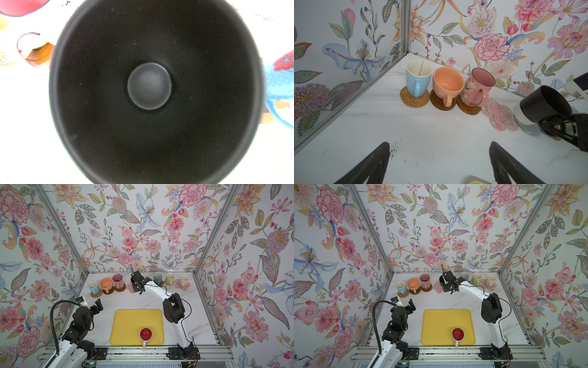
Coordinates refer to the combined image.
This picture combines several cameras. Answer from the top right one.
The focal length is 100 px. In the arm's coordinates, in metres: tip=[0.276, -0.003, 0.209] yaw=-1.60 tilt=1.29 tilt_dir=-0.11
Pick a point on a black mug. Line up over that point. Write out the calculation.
Black mug: pixel (545, 103)
Going straight down, the gripper lands at: (416, 182)
Gap right in the image ~ 0.293 m
Gap up in the image ~ 0.133 m
Image right, in the arm's axes = (cos(yaw), sin(yaw)) = (cos(-1.60), sin(-1.60)) = (-0.029, -1.000)
Image up, in the arm's axes = (-sin(yaw), cos(yaw)) = (1.000, -0.029)
Move = gap right * image right + gap up * image up = 0.293 * (-0.029, -1.000) + 0.133 * (1.000, -0.029) = (0.125, -0.297) m
New position = tip + move = (0.276, -0.003) + (0.125, -0.297) = (0.401, -0.300) m
Length of the move = sqrt(0.125**2 + (-0.297)**2) = 0.322 m
Lined up before the move (within 0.02 m)? 0.322 >= 0.02, so no
